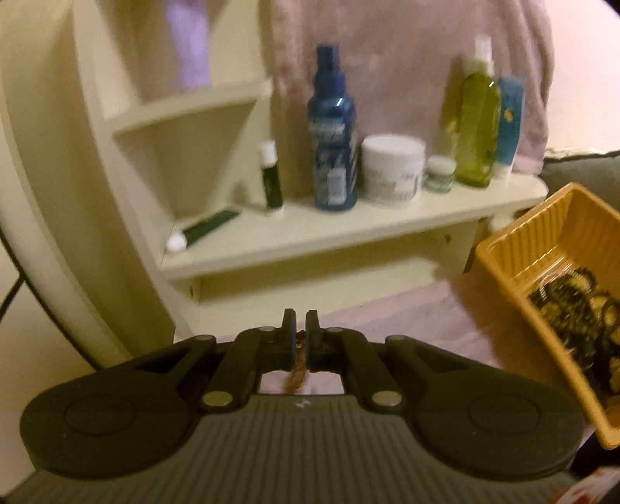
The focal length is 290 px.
(1) Estimate how far from the lens the orange tray is. Reply in plain English. Answer "NOT_FOUND" if you can't see it.
Solution: Somewhere near 273 millimetres.
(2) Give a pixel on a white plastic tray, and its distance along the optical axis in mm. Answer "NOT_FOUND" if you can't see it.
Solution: NOT_FOUND
